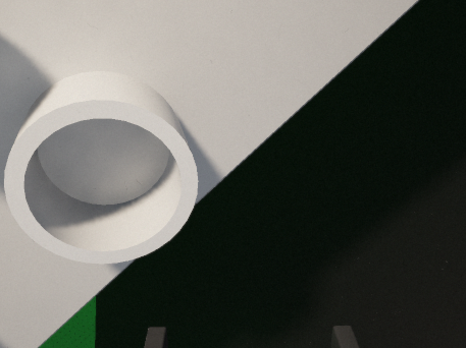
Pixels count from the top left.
<question>How much more must the gripper move forward for its fingers to be level with the roll of tape at pixel (94,222) in inches?</question>
<answer>3.8</answer>
<question>How big is the sideways gap from the hand to the roll of tape at pixel (94,222), and which way in inches?</question>
<answer>left by 3.3</answer>
<question>In the direction the fingers point, how far is point (117,212) ahead of the jaws in inches?</question>
<answer>4.4</answer>
<question>Compute the left/right, up/down and forward/back components of the move to point (20,80), in the hand frame. Give it in inches.</question>
<answer>left by 4.5, up by 3.0, forward by 4.0</answer>
<question>aligned with point (117,212) within 1 inch?</question>
<answer>nope</answer>
